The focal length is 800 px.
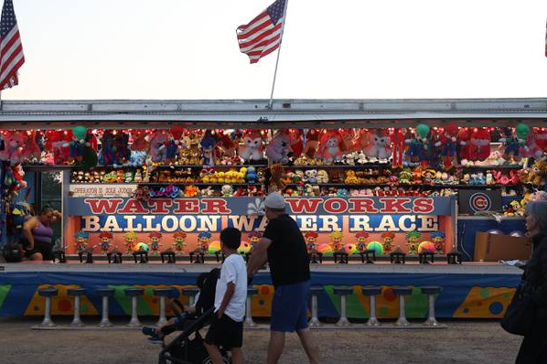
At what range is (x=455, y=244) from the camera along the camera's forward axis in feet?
45.1

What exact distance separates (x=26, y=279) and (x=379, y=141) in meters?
5.83

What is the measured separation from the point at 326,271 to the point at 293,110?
2.95m

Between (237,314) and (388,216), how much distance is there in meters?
7.16

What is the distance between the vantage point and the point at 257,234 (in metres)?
13.6

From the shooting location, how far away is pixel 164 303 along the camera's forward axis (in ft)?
38.5

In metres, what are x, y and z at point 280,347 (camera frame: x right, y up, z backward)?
(0.07, -1.64, -7.88)

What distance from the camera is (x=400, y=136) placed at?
12.5 m

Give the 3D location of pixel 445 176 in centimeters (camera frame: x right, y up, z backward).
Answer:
(309, 11, -1432)

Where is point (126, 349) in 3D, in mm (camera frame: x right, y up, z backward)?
(-1828, -2090, -9877)

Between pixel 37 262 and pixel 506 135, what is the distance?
298 inches

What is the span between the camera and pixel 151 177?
14070 mm

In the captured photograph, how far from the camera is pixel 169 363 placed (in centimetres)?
799

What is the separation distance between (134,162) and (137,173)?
0.20m

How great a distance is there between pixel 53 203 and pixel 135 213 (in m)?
2.94

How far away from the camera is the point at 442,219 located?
45.9 ft

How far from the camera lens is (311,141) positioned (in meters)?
12.7

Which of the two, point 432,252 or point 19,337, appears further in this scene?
point 432,252

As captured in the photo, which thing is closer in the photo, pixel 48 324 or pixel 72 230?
pixel 48 324

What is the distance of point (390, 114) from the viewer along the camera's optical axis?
1292 centimetres

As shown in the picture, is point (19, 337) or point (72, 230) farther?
point (72, 230)

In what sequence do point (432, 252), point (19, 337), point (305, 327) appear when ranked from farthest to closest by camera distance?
point (432, 252) → point (19, 337) → point (305, 327)

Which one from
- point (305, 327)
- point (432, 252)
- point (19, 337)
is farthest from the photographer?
point (432, 252)
